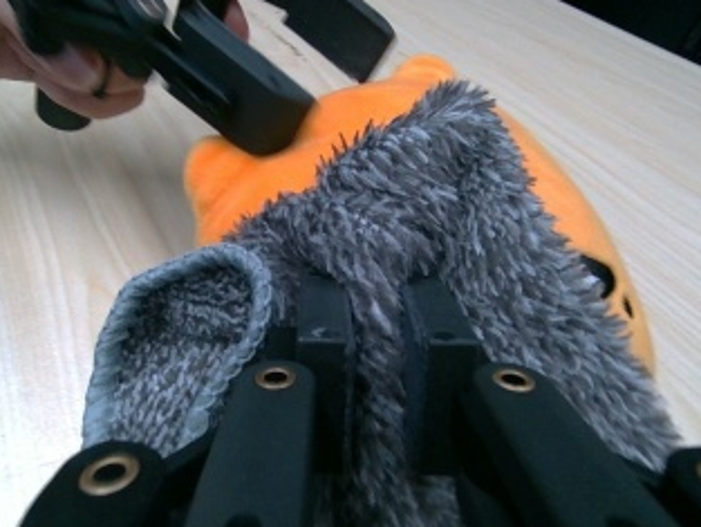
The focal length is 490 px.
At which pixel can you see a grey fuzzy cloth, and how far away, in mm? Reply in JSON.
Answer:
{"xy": [426, 185], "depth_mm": 96}

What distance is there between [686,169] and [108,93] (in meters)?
0.34

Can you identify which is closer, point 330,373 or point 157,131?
point 330,373

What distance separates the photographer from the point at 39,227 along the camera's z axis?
0.22m

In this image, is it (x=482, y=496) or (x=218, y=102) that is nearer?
(x=482, y=496)

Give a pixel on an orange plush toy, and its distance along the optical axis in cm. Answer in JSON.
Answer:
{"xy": [229, 178], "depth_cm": 13.0}

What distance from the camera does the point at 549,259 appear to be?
0.09m

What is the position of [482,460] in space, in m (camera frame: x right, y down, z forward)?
(0.017, 0.026, 0.064)

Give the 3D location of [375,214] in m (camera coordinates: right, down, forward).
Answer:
(0.004, -0.009, 0.092)

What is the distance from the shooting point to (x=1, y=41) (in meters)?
0.18

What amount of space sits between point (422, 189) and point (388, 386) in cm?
3.8

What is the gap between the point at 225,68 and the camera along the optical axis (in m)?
0.12

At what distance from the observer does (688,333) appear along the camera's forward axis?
0.756 ft

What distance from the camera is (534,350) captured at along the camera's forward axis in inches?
3.61

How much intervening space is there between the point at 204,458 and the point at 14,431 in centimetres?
13.4

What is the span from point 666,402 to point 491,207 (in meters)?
0.16

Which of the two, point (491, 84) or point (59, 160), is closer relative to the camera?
point (59, 160)

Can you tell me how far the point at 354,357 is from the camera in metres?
0.08

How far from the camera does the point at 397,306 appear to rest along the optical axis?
3.46 inches
